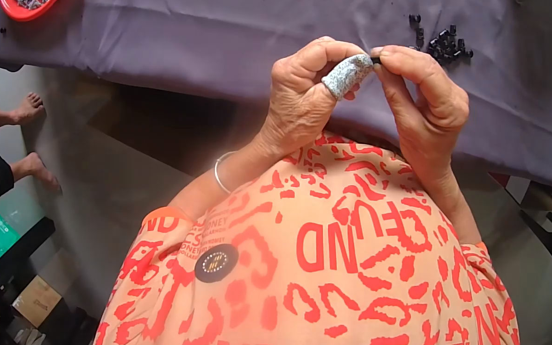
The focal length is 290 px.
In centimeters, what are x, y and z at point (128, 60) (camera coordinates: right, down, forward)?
(-18.7, -14.0, 30.7)

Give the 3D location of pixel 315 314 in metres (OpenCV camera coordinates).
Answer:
(0.026, 0.090, 0.164)

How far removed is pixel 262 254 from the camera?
0.197 meters

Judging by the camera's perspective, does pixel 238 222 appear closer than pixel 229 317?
No

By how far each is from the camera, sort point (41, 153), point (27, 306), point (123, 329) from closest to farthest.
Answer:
point (123, 329)
point (41, 153)
point (27, 306)

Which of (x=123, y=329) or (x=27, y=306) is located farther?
(x=27, y=306)

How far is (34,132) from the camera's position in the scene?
90.9cm

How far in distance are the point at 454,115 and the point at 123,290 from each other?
0.971 ft

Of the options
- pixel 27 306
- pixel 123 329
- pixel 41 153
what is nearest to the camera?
pixel 123 329

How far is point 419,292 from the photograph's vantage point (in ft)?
0.556

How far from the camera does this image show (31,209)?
134.9 centimetres

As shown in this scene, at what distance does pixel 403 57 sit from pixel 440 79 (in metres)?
0.033

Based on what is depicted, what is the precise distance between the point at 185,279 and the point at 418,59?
0.815 feet

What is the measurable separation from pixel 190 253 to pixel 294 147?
0.130 m

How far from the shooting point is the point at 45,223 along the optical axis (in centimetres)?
107.5

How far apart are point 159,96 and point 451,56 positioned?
567 millimetres

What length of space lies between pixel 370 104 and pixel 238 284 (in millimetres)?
234

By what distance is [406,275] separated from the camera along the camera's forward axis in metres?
0.181

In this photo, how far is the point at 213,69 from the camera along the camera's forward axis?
309mm

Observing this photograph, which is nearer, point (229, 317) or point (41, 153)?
point (229, 317)

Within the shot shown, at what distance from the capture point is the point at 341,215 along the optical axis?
22.6cm

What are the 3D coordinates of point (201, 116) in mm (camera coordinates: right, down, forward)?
(-156, -116, 576)

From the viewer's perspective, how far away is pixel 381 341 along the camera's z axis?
144 mm
